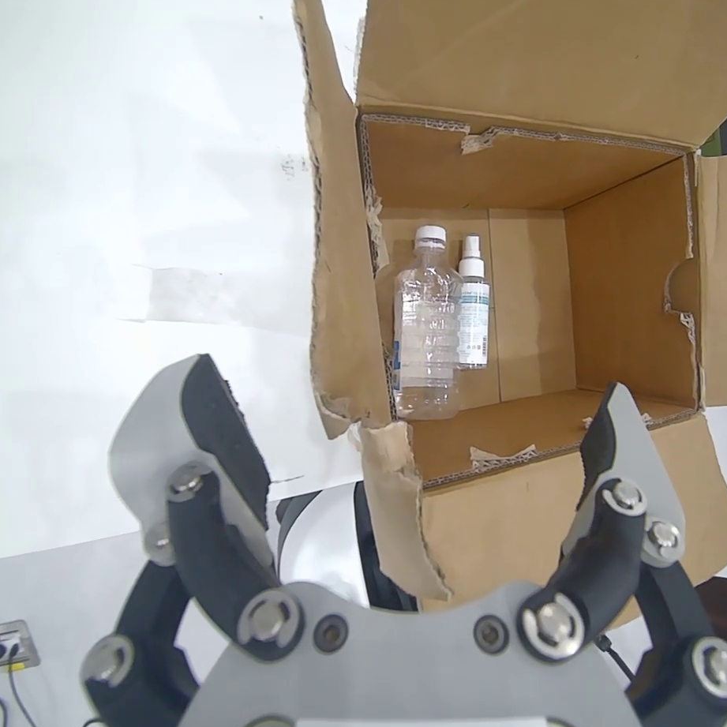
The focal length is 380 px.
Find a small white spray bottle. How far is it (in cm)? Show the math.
Pixel: (472, 307)
Endpoints: (473, 369), (474, 234)
Apparent span = √((474 - 473)² + (369 - 234)²) = 135 px
True span ≈ 13.8 cm
Depth = focal length · true span / apparent span = 380 · 13.8 / 135 = 38.8 cm
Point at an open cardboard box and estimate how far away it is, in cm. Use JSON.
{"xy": [627, 286], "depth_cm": 39.4}
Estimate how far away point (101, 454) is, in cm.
30.9
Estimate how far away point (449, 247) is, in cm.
40.4
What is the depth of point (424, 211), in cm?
39.0
